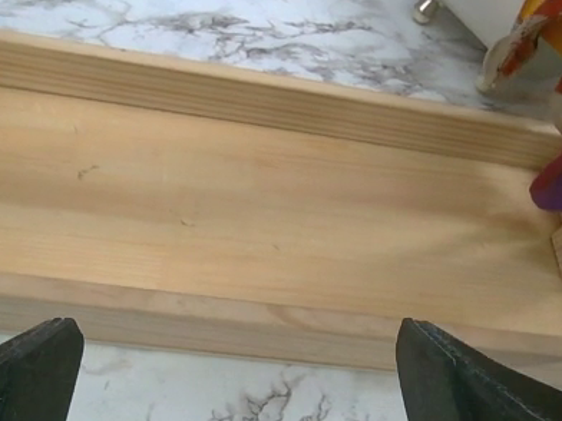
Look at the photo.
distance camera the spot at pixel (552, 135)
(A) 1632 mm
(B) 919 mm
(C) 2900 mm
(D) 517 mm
(D) 517 mm
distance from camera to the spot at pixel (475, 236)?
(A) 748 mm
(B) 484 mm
(B) 484 mm
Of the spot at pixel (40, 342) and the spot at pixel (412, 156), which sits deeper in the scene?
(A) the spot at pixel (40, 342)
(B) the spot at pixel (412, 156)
(B) the spot at pixel (412, 156)
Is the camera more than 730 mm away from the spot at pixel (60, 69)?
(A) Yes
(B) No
(B) No
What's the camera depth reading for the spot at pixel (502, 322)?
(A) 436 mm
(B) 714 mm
(A) 436 mm
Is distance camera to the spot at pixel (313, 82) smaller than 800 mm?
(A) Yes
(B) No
(A) Yes
